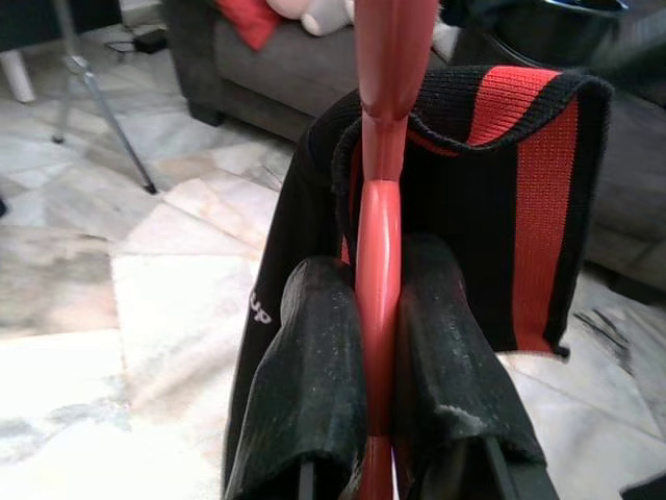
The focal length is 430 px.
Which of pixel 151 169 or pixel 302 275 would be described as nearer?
pixel 302 275

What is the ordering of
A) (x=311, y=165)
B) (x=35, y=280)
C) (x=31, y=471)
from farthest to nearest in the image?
(x=35, y=280), (x=31, y=471), (x=311, y=165)

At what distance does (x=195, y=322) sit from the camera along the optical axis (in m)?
0.95

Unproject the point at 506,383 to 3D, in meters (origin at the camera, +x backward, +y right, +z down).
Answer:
(-0.061, 0.025, 0.020)

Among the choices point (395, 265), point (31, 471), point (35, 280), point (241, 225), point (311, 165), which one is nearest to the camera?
point (395, 265)

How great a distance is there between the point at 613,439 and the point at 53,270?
135.6cm

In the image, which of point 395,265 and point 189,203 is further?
point 189,203

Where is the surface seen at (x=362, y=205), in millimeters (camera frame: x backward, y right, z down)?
(-86, 5, -9)

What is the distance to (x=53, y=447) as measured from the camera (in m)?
0.73

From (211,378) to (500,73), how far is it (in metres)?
0.89

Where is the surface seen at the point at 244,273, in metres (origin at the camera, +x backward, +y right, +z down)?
(-1.065, -0.238, 0.061)

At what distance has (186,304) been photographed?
3.197ft

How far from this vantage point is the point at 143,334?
2.971ft

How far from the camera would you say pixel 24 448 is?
72.7 centimetres

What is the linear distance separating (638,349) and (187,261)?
1.26 meters

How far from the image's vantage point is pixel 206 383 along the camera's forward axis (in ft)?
2.82

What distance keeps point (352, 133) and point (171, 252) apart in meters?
1.07

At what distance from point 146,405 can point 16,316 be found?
359 millimetres

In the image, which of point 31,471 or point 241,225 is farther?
point 241,225

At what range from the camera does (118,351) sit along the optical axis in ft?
2.86

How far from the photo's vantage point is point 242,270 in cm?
107.2

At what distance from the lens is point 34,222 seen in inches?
41.97

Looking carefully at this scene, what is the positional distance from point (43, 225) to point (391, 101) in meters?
1.25
